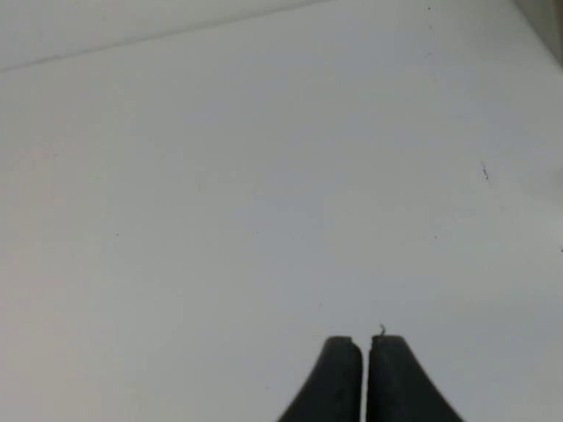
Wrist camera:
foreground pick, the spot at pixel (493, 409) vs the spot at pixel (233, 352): the spot at pixel (493, 409)
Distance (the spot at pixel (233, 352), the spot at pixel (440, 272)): 10.1 cm
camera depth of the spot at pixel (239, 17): 55.6 cm
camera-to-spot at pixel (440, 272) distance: 30.1 cm
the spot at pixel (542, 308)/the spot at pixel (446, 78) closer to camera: the spot at pixel (542, 308)
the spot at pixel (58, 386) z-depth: 30.6 cm
